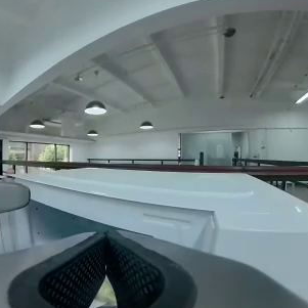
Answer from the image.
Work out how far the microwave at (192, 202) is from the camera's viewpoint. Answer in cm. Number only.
14.5
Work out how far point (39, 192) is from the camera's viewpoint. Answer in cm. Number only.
19.1
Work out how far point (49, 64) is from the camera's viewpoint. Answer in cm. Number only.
149.4
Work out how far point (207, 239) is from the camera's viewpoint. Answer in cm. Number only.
11.4
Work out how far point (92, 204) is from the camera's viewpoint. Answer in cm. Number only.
15.9
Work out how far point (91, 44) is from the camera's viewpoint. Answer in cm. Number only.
127.0
